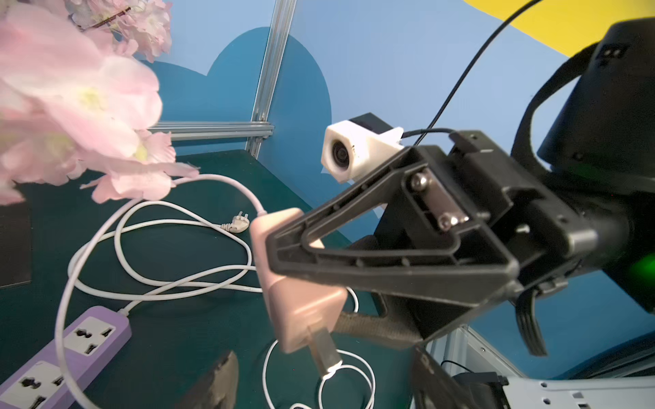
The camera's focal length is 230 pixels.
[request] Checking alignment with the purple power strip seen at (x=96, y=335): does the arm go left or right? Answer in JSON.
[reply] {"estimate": "left"}
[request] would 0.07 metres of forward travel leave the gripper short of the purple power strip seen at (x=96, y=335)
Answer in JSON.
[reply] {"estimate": true}
